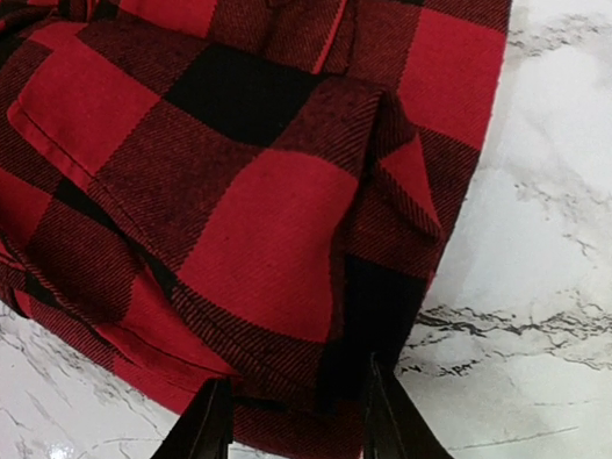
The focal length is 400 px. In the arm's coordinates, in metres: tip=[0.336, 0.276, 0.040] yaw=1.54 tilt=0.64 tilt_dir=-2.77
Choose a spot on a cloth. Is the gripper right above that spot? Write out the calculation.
Cloth: pixel (202, 130)
Spot straight below the gripper: (286, 394)
Error right in the image ≈ -0.021 m
Error up in the image ≈ 0.068 m
Image right, in the arm's axes = (cos(yaw), sin(yaw)) = (cos(1.54), sin(1.54)) = (0.031, 1.000)
Image up, in the arm's axes = (-sin(yaw), cos(yaw)) = (-1.000, 0.031)
Move = error right * image right + error up * image up = -0.021 * (0.031, 1.000) + 0.068 * (-1.000, 0.031) = (-0.069, -0.019) m
Goal = tip + move = (0.336, 0.276) + (-0.069, -0.019) = (0.267, 0.257) m
Distance to move = sqrt((-0.069)^2 + (-0.019)^2) = 0.072 m
Lined up (within 0.02 m)? 0.072 >= 0.02, so no
